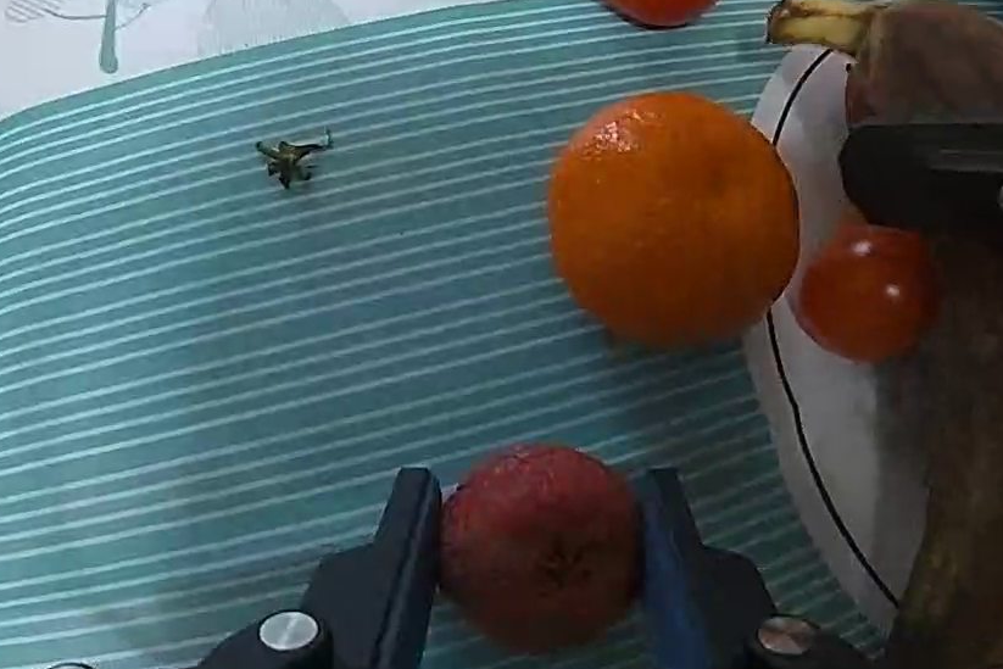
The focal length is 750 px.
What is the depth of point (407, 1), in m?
0.167
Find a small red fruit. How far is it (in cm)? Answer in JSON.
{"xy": [545, 525], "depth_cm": 10.4}
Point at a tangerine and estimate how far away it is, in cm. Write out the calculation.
Pixel: (674, 207)
Edges: (663, 93), (684, 344)
Apparent size = sqrt((684 - 663)**2 + (344 - 93)**2) = 252 px
Real size ~ 4.3 cm
Distance = focal length * real size / apparent size = 750 * 4.3 / 252 = 12.8 cm
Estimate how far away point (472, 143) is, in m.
0.156
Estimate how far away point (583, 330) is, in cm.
14.6
